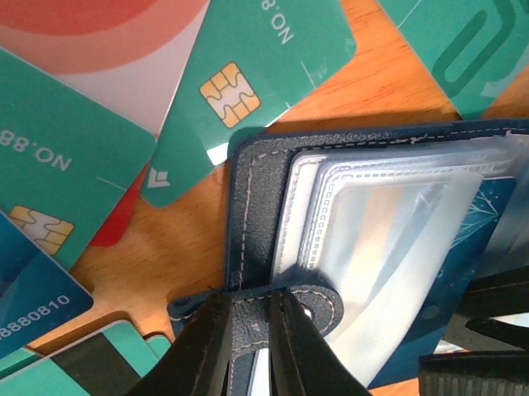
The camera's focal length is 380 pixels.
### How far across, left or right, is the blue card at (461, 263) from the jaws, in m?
Just about 0.066 m right.

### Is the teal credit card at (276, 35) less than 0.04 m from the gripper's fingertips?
no

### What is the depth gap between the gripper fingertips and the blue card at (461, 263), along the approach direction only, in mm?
Roughly 24 mm.

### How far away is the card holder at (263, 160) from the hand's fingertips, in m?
About 0.040 m from the card holder at (263, 160).

